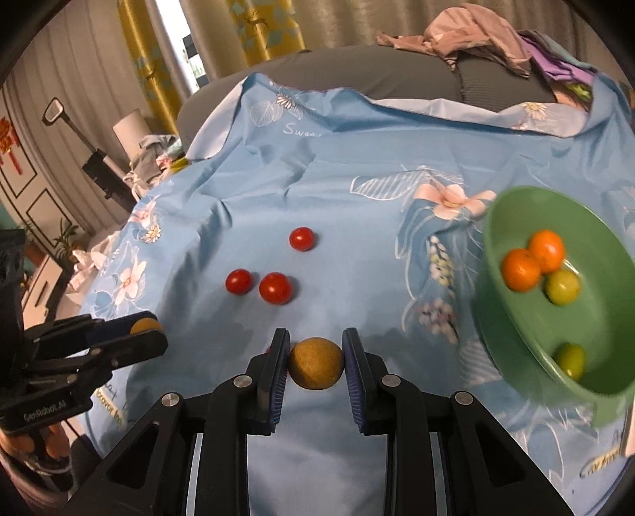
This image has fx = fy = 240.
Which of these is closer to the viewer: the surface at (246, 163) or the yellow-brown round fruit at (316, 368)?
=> The yellow-brown round fruit at (316, 368).
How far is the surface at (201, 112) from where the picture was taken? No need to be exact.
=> 520 millimeters.
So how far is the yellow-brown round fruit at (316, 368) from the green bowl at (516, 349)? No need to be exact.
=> 122 millimeters.
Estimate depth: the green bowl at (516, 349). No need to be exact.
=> 106 millimeters.
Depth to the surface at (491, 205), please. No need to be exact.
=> 152 millimeters.
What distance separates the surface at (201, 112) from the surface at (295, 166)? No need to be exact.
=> 426 millimeters.
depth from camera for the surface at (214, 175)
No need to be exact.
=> 459 millimeters.
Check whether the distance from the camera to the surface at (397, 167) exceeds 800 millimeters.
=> No.
